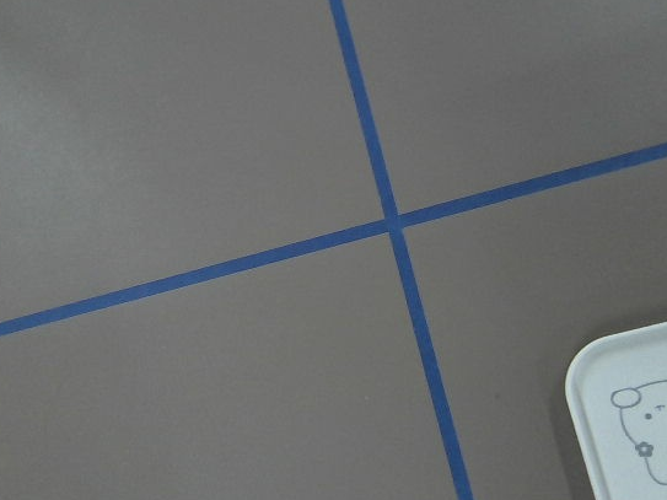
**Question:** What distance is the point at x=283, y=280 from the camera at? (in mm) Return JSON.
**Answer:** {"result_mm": 411}

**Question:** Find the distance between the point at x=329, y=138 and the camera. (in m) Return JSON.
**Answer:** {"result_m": 0.423}

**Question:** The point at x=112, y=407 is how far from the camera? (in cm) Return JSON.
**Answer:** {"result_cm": 41.2}

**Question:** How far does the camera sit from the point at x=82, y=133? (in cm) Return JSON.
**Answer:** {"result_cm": 45.0}

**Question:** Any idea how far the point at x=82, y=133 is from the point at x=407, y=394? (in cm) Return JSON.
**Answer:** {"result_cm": 31.8}

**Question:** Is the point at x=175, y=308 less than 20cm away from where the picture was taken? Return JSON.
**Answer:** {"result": false}

